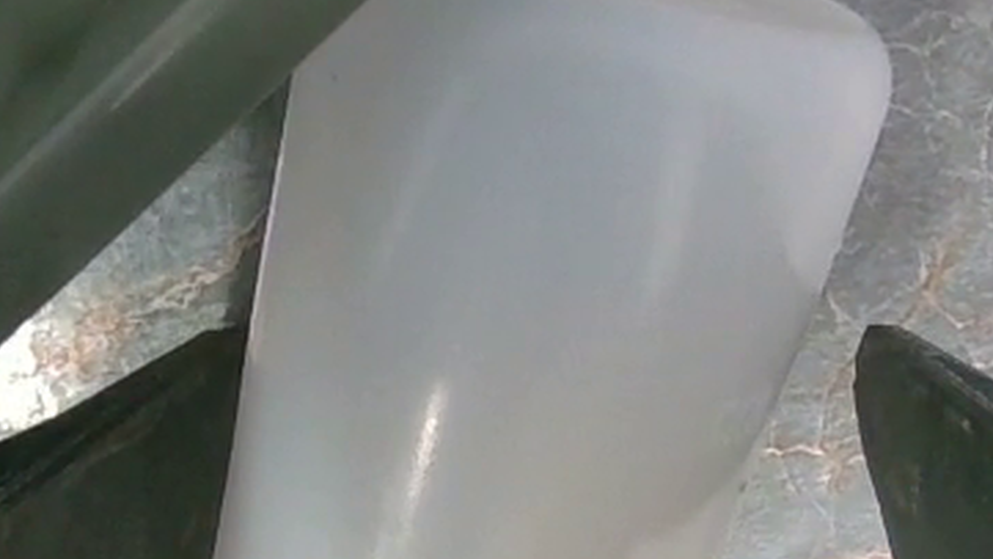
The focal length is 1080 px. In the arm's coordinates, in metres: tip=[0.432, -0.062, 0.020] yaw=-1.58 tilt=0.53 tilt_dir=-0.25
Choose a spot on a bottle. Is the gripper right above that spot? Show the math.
Bottle: pixel (579, 150)
Going straight down, the gripper lands at: (550, 350)
Gap right in the image: about -0.001 m
Gap up in the image: about 0.038 m
Image right, in the arm's axes = (cos(yaw), sin(yaw)) = (cos(-1.58), sin(-1.58)) = (-0.009, -1.000)
Image up, in the arm's axes = (-sin(yaw), cos(yaw)) = (1.000, -0.009)
Move = gap right * image right + gap up * image up = -0.001 * (-0.009, -1.000) + 0.038 * (1.000, -0.009) = (0.038, 0.001) m
Target = tip + move = (0.432, -0.062) + (0.038, 0.001) = (0.470, -0.061) m
Distance to move = sqrt(0.038^2 + 0.001^2) = 0.038 m
Lined up (within 0.02 m)? 0.038 >= 0.02, so no
